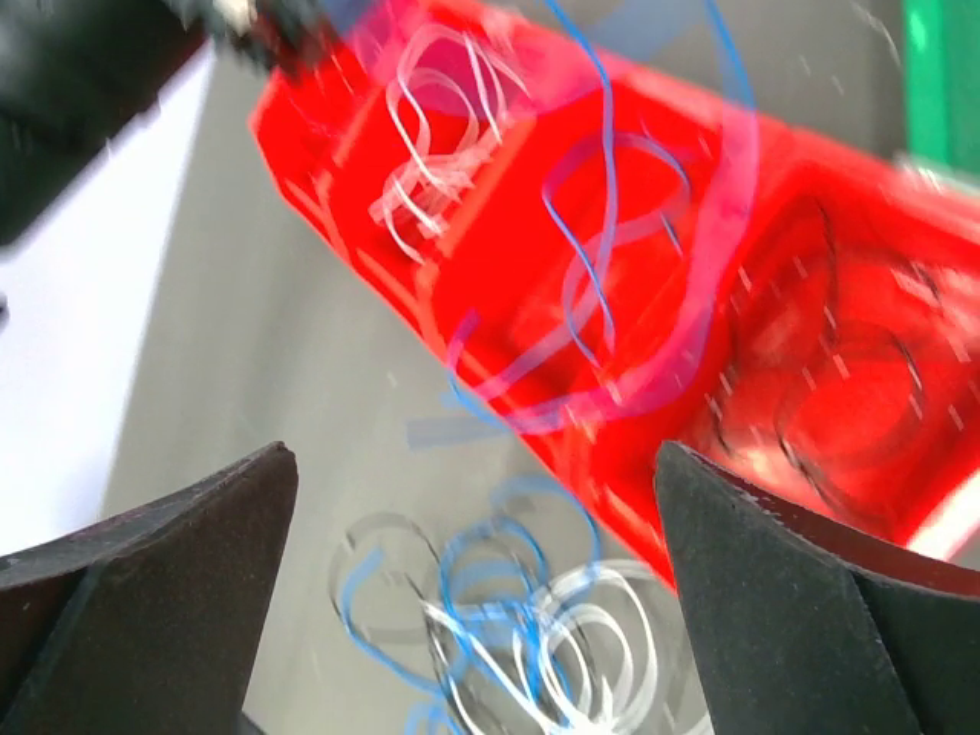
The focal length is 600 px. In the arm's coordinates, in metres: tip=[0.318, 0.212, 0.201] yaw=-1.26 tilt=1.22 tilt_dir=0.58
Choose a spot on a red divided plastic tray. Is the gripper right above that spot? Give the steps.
Red divided plastic tray: pixel (832, 391)
Spot straight below the gripper: (698, 493)
Offset right in the image ≈ 0.064 m
Offset up in the image ≈ 0.042 m
Image right, in the arm's axes = (cos(yaw), sin(yaw)) = (cos(-1.26), sin(-1.26)) = (0.306, -0.952)
Image up, in the arm's axes = (-sin(yaw), cos(yaw)) = (0.952, 0.306)
Move = offset right · image right + offset up · image up = 0.064 · (0.306, -0.952) + 0.042 · (0.952, 0.306) = (0.060, -0.048) m
Goal = tip + move = (0.318, 0.212) + (0.060, -0.048) = (0.378, 0.164) m
Distance to move = √(0.060² + (-0.048)²) = 0.077 m
Lined up (within 0.02 m)? 0.077 ≥ 0.02, so no
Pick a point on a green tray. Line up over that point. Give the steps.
Green tray: pixel (940, 26)
Spot straight below the gripper: (698, 493)
Offset right in the image ≈ 0.120 m
Offset up in the image ≈ 0.158 m
Image right, in the arm's axes = (cos(yaw), sin(yaw)) = (cos(-1.26), sin(-1.26)) = (0.306, -0.952)
Image up, in the arm's axes = (-sin(yaw), cos(yaw)) = (0.952, 0.306)
Move = offset right · image right + offset up · image up = 0.120 · (0.306, -0.952) + 0.158 · (0.952, 0.306) = (0.187, -0.066) m
Goal = tip + move = (0.318, 0.212) + (0.187, -0.066) = (0.505, 0.146) m
Distance to move = √(0.187² + (-0.066)²) = 0.198 m
Lined up already (within 0.02 m)? 0.198 ≥ 0.02, so no
